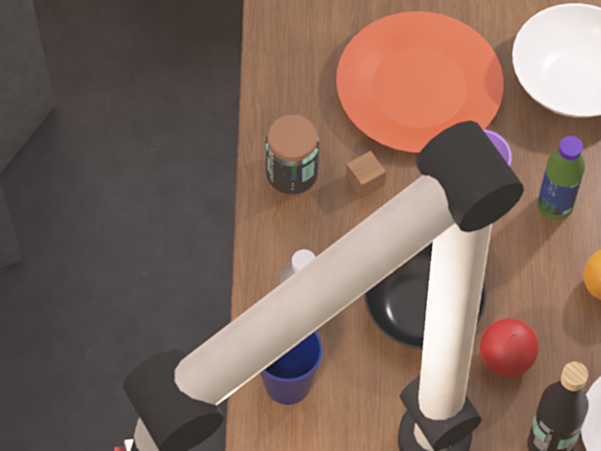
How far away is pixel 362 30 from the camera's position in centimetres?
261.2

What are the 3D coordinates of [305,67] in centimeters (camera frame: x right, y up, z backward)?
(0.7, 23.0, -260.7)

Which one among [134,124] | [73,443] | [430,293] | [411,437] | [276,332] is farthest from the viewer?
[134,124]

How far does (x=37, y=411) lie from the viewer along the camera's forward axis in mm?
3254

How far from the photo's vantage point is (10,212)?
3.446m

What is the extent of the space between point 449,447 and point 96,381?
1137 mm

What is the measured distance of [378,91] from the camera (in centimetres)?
258.3

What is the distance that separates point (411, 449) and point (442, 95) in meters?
0.557

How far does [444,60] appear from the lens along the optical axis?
260.9 centimetres

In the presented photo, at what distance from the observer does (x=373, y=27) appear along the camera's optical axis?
2.616 metres

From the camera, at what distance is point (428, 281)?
2.440m

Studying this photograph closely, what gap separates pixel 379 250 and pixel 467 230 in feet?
0.277

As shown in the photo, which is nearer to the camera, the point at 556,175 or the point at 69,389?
the point at 556,175

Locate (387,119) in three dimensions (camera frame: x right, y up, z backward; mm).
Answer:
(124, 150, -2559)

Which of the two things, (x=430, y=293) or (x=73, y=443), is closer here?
(x=430, y=293)

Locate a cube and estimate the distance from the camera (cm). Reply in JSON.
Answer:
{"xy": [365, 174], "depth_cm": 247.8}

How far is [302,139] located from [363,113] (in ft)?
0.527

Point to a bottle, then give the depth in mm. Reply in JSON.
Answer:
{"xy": [562, 179], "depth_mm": 2393}

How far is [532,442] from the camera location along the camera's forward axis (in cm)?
229.6
